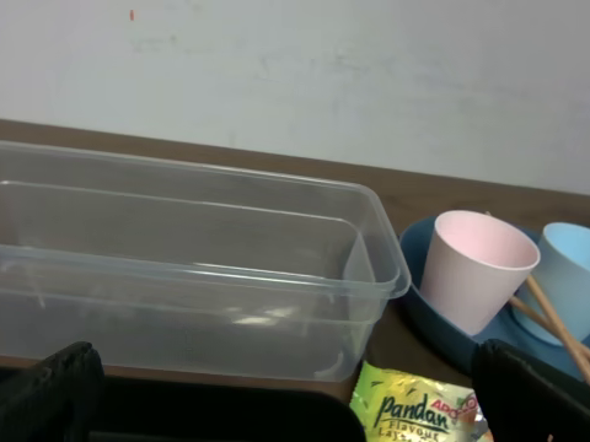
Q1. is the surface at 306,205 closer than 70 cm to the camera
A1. Yes

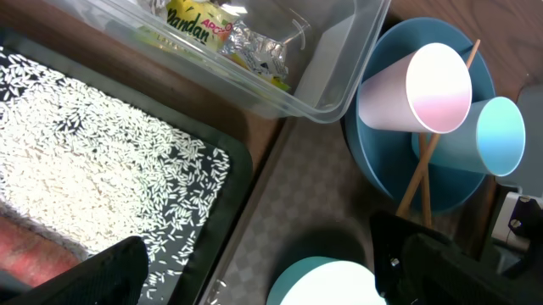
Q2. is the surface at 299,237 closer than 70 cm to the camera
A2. Yes

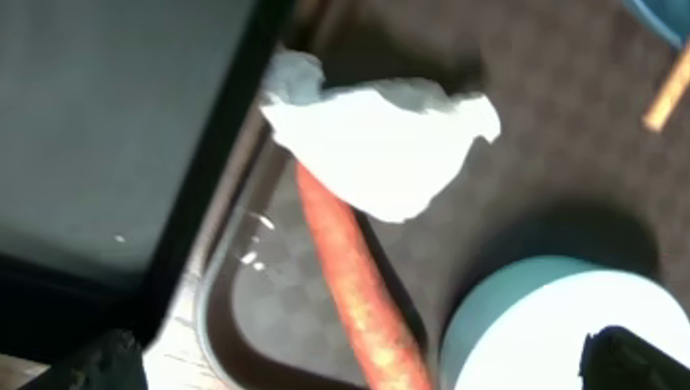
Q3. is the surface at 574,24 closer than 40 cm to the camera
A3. Yes

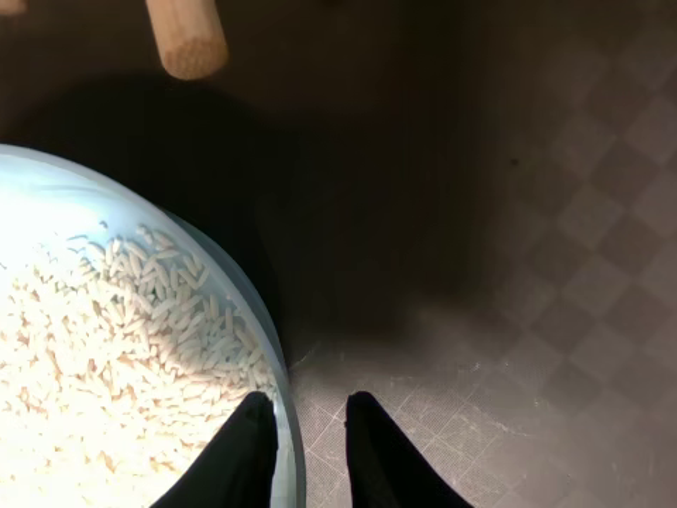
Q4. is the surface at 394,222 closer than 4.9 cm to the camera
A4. No

